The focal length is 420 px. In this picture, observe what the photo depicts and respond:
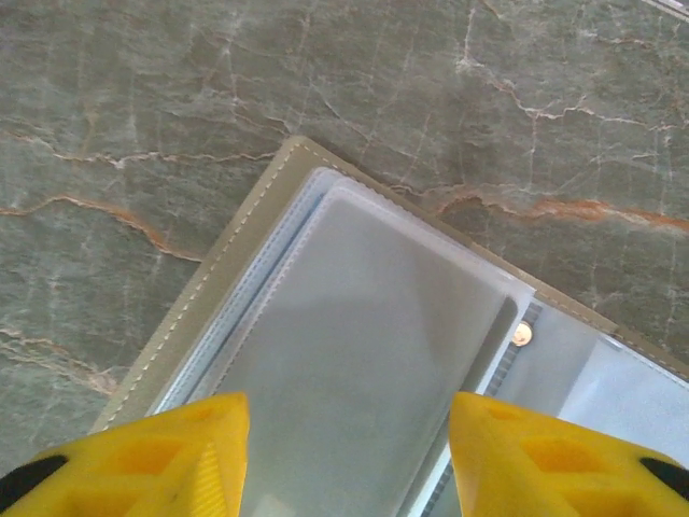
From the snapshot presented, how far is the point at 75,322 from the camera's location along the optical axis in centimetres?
11.7

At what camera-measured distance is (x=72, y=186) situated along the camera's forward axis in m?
0.124

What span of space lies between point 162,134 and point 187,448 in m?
0.095

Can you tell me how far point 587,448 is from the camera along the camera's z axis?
0.067 meters

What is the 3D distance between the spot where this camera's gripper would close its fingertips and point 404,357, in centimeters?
2.4

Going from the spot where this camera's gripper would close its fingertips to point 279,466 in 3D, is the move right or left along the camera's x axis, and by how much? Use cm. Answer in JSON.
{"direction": "left", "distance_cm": 1.8}

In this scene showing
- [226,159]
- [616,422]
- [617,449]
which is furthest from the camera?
[226,159]

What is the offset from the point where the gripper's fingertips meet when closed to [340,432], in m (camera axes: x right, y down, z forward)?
(-0.002, 0.009, 0.012)

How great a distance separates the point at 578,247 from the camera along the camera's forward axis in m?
0.117

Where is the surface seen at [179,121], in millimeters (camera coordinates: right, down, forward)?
(-52, -41, 127)

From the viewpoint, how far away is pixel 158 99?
0.129 m

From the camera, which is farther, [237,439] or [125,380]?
[125,380]

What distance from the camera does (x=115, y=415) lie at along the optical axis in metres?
0.112

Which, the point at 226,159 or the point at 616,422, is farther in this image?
the point at 226,159

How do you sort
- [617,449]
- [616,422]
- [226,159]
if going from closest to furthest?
[617,449], [616,422], [226,159]

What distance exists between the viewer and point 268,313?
0.112 metres

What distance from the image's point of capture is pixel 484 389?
4.26 inches

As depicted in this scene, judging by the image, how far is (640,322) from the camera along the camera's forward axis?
11.3 cm

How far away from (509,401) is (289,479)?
59mm

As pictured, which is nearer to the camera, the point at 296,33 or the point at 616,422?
the point at 616,422

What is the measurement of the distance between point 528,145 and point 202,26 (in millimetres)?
108

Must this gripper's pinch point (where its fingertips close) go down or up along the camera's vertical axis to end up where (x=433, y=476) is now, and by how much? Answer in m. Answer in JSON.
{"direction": "down", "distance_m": 0.020}

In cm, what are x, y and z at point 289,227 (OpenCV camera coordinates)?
(-1.7, -0.8, 11.8)

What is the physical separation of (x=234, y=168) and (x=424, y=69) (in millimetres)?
65

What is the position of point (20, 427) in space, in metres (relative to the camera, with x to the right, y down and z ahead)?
(-0.088, 0.046, 0.112)

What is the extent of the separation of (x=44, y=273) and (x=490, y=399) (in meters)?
0.123
